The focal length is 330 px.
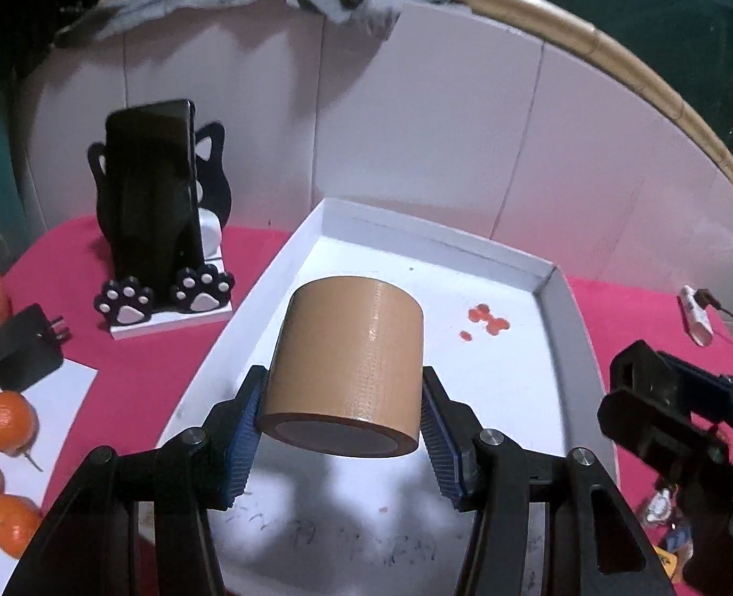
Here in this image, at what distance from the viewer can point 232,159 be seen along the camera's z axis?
0.889 feet

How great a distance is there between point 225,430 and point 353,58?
0.903 feet

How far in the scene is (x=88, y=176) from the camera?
0.255 metres

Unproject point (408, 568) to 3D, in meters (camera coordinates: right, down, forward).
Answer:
(0.025, 0.138, 0.126)

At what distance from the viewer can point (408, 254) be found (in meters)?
0.322

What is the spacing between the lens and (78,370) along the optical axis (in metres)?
0.163

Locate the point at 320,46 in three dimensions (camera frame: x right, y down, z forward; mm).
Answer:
(-33, -207, 211)

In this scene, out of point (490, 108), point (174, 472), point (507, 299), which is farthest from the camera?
point (507, 299)

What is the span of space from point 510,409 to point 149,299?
263 mm

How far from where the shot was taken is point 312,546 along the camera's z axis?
12.9 centimetres

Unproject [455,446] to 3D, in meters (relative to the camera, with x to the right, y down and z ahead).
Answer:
(0.023, 0.037, 0.076)

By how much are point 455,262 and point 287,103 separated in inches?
8.53

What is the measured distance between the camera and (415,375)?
0.318ft

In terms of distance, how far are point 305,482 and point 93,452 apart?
122 millimetres

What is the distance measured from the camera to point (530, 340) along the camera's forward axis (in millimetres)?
266

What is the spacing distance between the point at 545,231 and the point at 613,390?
11.48 inches

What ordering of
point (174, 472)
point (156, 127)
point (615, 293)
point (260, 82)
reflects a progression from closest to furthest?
point (174, 472) → point (156, 127) → point (260, 82) → point (615, 293)

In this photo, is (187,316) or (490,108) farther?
(490,108)

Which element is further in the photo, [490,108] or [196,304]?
[490,108]

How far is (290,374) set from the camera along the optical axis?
87 mm

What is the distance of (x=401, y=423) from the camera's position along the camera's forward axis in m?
0.083

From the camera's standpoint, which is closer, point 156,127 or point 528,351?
point 156,127

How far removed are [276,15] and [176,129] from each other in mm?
128
